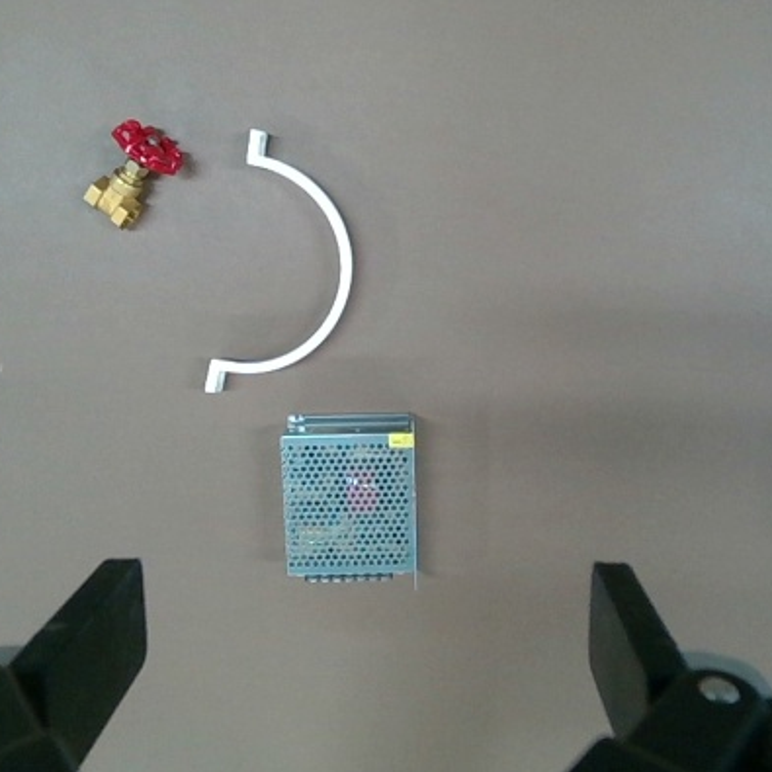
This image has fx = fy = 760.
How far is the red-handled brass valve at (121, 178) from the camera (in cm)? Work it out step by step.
Physical size ≈ 7.3 cm
Edge pixels: (97, 208), (161, 132)
Size in pixels = √((161 - 97)² + (208 - 132)²) = 99 px
Distance = focal length · physical size / size in pixels = 760 · 7.3 / 99 = 56.0 cm
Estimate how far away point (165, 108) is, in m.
0.566
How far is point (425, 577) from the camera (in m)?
0.610
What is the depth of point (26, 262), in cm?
57.7
